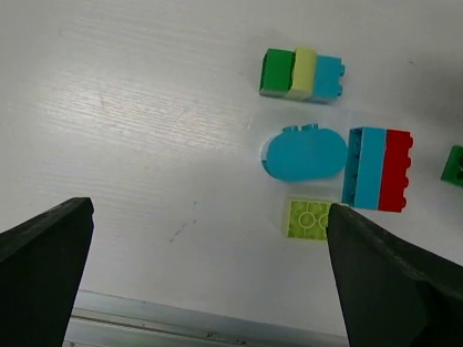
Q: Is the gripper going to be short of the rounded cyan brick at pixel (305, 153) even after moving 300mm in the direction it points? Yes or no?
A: No
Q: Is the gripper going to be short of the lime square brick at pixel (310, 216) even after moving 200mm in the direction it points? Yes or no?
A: No
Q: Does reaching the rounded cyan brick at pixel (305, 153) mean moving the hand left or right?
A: right
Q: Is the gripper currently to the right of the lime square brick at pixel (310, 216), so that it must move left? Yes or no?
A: No
